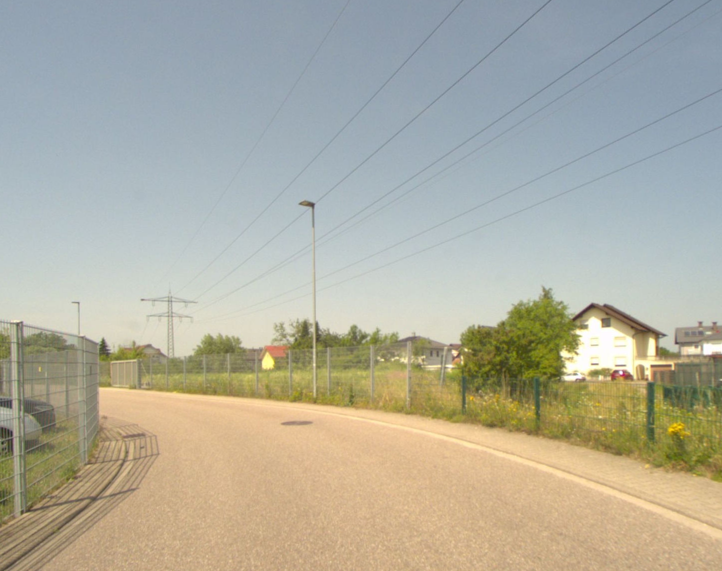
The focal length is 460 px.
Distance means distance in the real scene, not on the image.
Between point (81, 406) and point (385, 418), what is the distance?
8039mm

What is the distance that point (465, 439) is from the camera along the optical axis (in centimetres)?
903

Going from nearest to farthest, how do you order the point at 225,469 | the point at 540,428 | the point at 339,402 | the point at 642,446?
1. the point at 642,446
2. the point at 225,469
3. the point at 540,428
4. the point at 339,402

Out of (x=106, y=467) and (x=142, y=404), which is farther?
(x=142, y=404)

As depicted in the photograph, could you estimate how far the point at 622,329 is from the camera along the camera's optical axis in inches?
2482

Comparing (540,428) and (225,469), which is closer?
(225,469)

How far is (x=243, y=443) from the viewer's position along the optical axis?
9563 millimetres

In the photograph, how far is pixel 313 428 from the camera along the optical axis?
11.3 meters

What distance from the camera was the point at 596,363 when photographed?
64.6 meters

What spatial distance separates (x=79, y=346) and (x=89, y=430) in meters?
2.19

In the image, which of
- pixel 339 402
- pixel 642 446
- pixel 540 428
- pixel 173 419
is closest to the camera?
pixel 642 446

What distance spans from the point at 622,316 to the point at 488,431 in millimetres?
66329

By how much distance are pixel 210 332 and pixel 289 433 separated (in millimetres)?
72259

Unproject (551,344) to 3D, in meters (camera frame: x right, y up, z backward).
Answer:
(14.33, -4.43, -33.99)

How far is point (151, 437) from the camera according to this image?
10630 millimetres

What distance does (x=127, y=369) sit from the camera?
3302 cm

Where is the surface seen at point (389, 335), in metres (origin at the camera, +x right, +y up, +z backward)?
(4.23, -7.39, -67.78)

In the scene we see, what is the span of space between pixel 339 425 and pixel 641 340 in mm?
66121

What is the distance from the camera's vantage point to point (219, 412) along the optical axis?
15548mm

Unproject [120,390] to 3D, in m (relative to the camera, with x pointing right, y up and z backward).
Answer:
(-16.26, -7.03, -29.84)

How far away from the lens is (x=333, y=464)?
7.20 meters

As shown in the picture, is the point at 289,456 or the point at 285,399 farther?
the point at 285,399

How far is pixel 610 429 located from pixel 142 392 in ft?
87.5
